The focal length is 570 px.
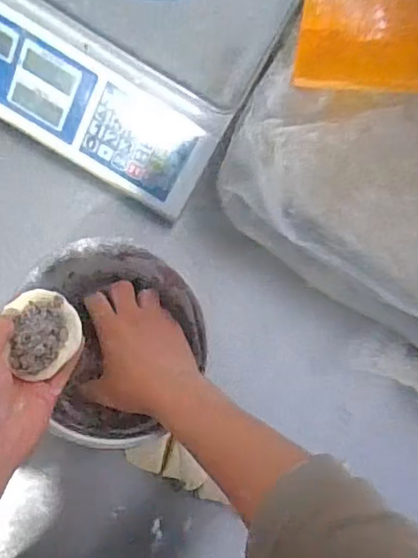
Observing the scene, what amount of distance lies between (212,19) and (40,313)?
1.126ft

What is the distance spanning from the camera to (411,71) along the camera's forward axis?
66.3 centimetres

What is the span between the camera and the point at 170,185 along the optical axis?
641mm

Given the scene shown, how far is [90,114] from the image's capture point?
62.3cm

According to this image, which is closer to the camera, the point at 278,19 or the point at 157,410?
the point at 157,410

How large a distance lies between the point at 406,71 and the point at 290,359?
324mm

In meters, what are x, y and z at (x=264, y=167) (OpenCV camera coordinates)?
(0.051, -0.102, 0.589)

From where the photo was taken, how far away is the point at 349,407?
69.1 cm

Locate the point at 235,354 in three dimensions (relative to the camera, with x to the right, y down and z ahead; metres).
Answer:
(0.031, 0.096, 0.697)

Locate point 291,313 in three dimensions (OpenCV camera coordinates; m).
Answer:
(0.096, 0.046, 0.689)

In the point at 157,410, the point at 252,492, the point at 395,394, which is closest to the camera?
the point at 252,492

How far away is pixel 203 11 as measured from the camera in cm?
62.5

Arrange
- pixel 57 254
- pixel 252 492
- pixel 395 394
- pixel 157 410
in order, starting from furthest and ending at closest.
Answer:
pixel 395 394 > pixel 57 254 > pixel 157 410 > pixel 252 492

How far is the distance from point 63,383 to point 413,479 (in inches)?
18.16

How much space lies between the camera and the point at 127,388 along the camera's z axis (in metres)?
0.516

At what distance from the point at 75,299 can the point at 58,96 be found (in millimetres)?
210

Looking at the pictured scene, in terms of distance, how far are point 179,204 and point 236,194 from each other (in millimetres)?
74

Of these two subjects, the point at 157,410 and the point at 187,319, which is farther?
the point at 187,319

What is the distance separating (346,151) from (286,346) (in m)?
0.223

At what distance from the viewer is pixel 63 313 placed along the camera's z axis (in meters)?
0.503

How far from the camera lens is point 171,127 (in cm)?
62.3

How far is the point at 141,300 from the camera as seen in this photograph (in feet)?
1.941

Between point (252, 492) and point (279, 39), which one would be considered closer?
point (252, 492)
